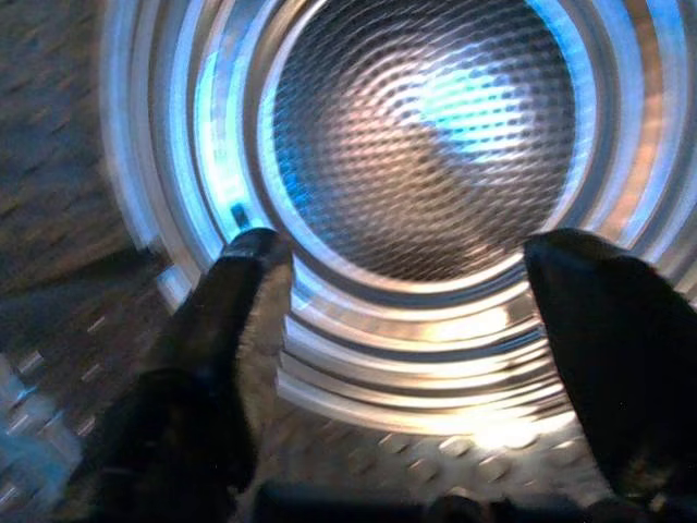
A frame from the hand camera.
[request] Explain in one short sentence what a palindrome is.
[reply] A palindrome is a word or phrase that reads the same forwards and backwards.
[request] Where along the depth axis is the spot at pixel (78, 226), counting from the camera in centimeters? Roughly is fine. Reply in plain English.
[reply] Looks like 41 cm.
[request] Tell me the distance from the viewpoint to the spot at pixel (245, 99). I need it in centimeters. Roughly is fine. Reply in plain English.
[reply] Depth: 45 cm.
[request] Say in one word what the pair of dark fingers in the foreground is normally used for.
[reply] Grasping
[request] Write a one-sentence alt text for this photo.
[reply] Two dark gripper fingers reach into a shiny metal drum with concentric rings and a textured round center.
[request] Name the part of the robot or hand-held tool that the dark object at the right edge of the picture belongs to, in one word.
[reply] Gripper
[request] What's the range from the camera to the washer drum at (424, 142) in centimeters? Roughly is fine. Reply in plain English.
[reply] About 44 cm.
